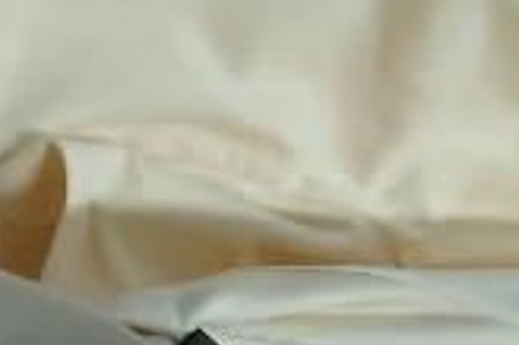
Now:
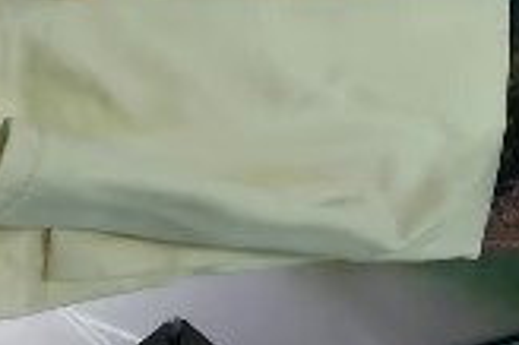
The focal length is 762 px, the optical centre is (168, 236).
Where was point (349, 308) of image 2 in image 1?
out of view
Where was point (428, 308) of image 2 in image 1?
out of view
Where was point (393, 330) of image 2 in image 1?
out of view
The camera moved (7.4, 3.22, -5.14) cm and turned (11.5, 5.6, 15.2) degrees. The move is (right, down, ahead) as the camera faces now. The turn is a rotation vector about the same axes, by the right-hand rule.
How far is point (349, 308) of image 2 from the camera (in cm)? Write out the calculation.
Match in image 1: out of view, so can't triangulate
Depth by eye: about 45.3 cm
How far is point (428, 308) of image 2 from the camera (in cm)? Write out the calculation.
Match in image 1: out of view, so can't triangulate
Depth by eye: about 48.6 cm
